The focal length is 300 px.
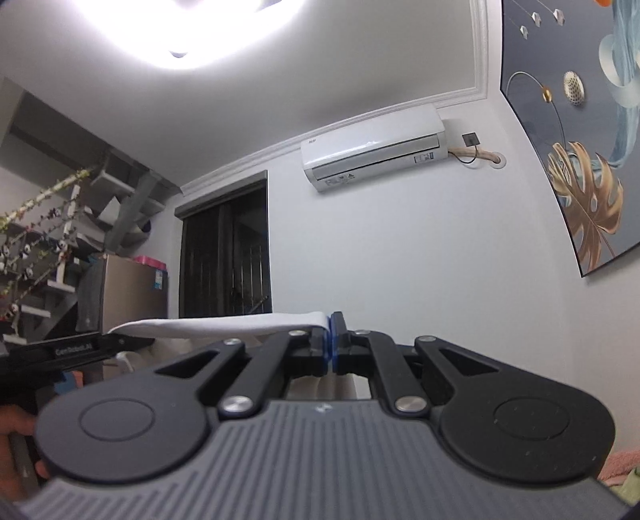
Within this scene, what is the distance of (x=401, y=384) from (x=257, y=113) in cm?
191.5

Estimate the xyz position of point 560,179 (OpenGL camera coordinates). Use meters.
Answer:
(0.948, 0.278, -0.902)

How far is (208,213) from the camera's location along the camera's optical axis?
231.8 cm

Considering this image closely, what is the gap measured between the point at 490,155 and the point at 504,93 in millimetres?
377

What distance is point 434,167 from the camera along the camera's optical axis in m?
1.565

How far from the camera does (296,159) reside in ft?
6.479

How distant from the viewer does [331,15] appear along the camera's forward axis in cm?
113.4

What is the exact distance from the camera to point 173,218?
2321 mm

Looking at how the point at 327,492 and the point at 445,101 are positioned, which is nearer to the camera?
the point at 327,492

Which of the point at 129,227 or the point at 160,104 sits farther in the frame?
the point at 129,227

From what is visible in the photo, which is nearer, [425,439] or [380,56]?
[425,439]

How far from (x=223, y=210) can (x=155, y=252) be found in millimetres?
746

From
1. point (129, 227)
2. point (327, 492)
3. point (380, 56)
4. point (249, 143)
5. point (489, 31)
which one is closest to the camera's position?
point (327, 492)

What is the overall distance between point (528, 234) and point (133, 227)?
2.891m

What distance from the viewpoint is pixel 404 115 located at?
60.10 inches

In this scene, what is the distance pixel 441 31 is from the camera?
121.3cm

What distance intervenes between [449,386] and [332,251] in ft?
5.229

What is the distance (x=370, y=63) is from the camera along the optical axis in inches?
56.40

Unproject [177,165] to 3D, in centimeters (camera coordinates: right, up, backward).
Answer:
(-114.8, 64.2, -204.2)

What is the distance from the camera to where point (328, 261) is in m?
1.647

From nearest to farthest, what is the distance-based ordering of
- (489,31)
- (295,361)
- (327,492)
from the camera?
(327,492) < (295,361) < (489,31)

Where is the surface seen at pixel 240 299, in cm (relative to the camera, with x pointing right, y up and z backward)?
(-58.6, -35.6, -195.8)

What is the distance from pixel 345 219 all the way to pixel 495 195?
33.48 inches
